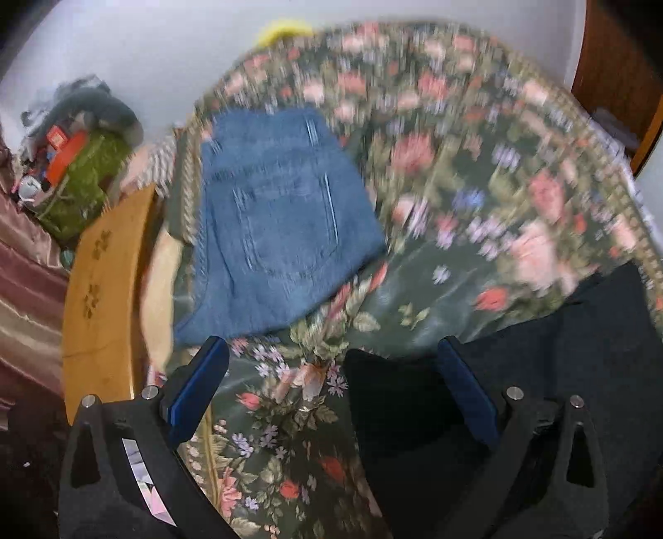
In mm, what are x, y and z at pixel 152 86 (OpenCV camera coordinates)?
(-902, -901, 780)

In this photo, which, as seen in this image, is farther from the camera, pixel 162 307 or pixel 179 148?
pixel 179 148

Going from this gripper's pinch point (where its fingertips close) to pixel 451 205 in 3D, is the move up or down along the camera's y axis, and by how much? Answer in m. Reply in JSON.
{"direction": "up", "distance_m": 0.081}

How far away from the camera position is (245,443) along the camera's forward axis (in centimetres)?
19.0

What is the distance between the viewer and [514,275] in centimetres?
13.9

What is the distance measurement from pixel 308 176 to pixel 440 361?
277 millimetres

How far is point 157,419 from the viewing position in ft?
0.17

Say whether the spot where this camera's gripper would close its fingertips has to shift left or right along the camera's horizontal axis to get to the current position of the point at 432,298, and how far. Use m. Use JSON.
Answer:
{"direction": "right", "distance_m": 0.063}

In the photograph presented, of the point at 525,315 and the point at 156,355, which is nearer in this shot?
the point at 525,315

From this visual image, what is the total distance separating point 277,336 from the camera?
0.805 ft

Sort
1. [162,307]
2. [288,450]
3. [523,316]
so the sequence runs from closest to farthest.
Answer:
[523,316] < [288,450] < [162,307]

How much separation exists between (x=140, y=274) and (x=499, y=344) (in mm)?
489

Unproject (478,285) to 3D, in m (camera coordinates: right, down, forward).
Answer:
(0.093, 0.011, 0.145)

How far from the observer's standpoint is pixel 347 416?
5.25 inches

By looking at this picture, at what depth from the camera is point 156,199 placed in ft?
1.44

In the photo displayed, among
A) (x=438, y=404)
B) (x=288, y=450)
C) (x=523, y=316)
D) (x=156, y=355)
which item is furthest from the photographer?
(x=156, y=355)

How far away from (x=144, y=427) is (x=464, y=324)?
163 millimetres

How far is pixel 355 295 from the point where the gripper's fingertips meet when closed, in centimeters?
6.6

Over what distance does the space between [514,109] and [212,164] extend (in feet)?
1.30

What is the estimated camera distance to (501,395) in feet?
0.20

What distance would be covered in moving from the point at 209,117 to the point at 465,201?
46.9 centimetres

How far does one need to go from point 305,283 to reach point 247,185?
14.8 cm

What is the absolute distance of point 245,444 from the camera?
18.9 centimetres

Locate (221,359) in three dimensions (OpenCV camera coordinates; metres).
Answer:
(-0.047, 0.038, 0.095)

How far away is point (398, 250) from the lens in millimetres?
174

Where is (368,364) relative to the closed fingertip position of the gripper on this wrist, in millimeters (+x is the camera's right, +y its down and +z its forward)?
(20, 20, 7)
